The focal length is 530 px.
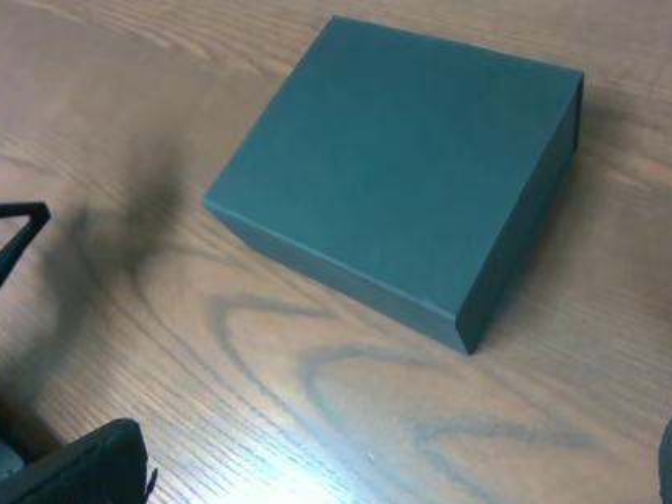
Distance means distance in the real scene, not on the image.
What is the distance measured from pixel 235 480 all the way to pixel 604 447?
0.806 feet

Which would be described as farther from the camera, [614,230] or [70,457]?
[614,230]

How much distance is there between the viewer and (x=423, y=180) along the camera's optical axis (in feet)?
1.061

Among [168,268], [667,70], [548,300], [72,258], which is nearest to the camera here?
[548,300]

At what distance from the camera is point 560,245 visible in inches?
14.18

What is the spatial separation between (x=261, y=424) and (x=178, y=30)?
0.454 metres

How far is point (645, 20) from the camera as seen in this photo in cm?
41.3

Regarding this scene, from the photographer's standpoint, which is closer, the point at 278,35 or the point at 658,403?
the point at 658,403

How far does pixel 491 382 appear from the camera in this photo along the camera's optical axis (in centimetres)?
33.8

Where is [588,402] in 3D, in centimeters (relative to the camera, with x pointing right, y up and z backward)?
(15.7, -9.4, -31.2)

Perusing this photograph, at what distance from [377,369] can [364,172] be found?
137 millimetres

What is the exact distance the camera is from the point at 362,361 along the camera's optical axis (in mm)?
377

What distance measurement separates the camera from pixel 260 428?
38.4 centimetres

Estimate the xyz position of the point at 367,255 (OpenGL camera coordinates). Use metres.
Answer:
(0.020, -0.002, -0.316)

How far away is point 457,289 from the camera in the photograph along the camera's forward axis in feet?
0.944

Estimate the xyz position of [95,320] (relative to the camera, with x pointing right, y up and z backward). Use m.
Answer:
(-0.206, -0.060, -0.480)

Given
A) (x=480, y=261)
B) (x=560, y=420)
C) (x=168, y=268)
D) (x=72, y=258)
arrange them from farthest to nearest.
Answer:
(x=72, y=258) → (x=168, y=268) → (x=560, y=420) → (x=480, y=261)

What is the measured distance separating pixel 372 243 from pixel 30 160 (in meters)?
0.461

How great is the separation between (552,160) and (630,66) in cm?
14.9

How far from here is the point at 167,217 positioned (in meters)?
0.501

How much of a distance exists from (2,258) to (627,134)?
467 millimetres

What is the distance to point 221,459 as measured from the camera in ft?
1.261

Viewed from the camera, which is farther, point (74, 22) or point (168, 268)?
point (74, 22)
